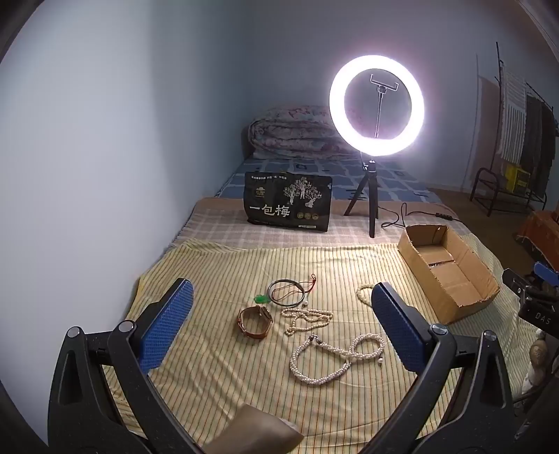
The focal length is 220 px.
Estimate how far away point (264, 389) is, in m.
0.236
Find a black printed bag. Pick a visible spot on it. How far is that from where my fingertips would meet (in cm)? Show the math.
Where the fingertips would meet: at (279, 276), depth ≈ 13.1 cm
Black printed bag: at (282, 199), depth ≈ 57.1 cm
Forward = object depth - fingertip depth = 57.1 - 13.1 = 44.0 cm
Right of the fingertips ≈ 0.7 cm
Down from the fingertips ≈ -9.1 cm
Straight-line distance = √(forward² + right² + down²) = √(44.0² + 0.7² + (-9.1)²) = 44.9 cm
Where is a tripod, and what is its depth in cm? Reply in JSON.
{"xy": [369, 178], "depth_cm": 53.7}
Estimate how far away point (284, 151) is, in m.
1.250
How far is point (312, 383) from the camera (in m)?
0.241
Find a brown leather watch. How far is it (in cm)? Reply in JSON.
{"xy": [261, 311], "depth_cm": 34.4}
